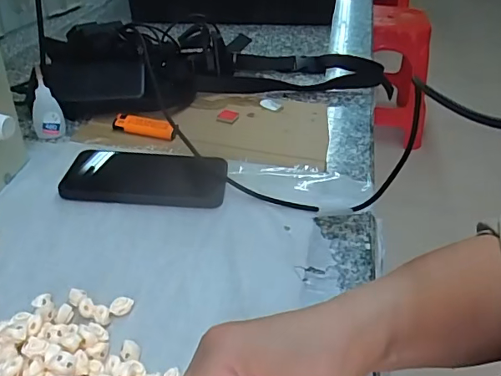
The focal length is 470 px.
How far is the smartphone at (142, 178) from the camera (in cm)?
49.2
